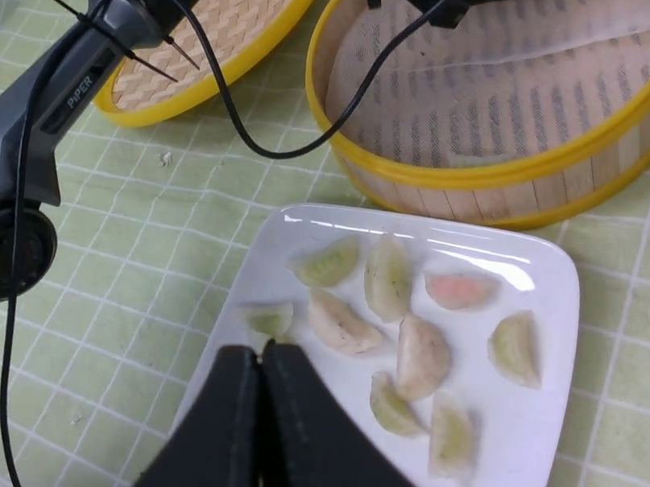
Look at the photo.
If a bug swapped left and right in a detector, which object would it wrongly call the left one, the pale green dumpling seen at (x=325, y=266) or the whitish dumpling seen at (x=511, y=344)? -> The whitish dumpling.
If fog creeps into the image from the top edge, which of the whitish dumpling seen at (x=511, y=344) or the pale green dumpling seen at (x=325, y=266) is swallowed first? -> The pale green dumpling.
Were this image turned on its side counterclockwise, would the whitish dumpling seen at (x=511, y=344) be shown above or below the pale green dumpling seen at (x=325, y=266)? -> Above.
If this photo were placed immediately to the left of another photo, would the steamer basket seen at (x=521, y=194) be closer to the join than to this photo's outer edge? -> Yes.
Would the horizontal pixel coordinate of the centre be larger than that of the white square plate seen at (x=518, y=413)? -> No.
